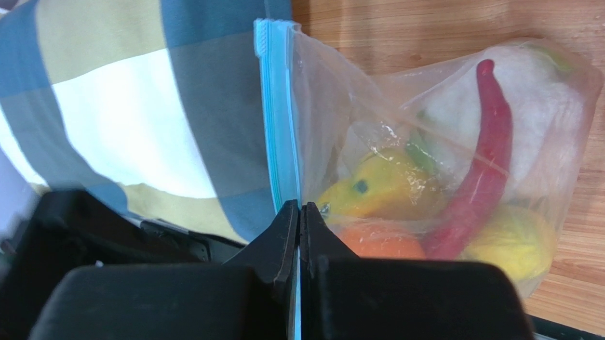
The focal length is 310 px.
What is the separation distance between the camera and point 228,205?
306 mm

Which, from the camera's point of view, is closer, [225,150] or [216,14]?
[216,14]

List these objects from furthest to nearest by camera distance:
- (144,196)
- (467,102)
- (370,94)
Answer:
(144,196), (370,94), (467,102)

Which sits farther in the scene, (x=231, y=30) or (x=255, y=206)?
(x=255, y=206)

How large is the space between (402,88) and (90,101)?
1.044ft

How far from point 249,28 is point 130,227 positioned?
0.180m

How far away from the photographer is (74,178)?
0.416m

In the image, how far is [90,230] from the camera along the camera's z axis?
0.145m

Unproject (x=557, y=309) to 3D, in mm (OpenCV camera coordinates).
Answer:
(257, 141, 314)

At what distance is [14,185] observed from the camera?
588 millimetres

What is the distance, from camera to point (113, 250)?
154 mm

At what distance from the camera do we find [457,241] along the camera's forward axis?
28.8 cm

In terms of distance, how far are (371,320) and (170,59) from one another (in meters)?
0.270

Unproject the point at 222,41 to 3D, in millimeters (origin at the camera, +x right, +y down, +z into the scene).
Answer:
(-64, -105, 250)

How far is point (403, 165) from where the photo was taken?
1.023ft

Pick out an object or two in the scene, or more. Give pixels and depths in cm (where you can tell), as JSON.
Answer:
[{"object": "strip", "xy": [283, 126], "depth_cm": 14.1}, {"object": "red pepper", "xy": [488, 160], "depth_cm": 28.8}, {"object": "yellow oval fruit", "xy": [512, 237]}, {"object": "yellow banana", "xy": [377, 189], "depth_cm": 30.6}, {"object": "white cauliflower", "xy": [533, 107], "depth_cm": 26.6}]

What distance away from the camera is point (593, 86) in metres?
0.237

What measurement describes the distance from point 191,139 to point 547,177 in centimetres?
32.2
